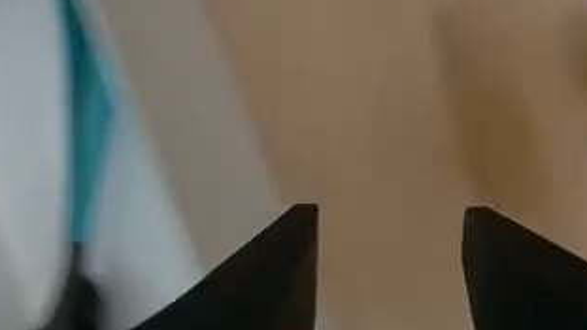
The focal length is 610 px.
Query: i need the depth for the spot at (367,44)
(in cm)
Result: Roughly 20.4 cm from the viewpoint.
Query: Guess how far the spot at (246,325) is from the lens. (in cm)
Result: 6.5 cm from the camera.
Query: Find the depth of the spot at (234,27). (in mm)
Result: Around 218 mm.
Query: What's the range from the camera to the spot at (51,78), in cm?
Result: Close to 24.3 cm.
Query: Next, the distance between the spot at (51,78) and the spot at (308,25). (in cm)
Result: My estimate is 10.5 cm.
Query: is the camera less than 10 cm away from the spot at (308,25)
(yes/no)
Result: No.
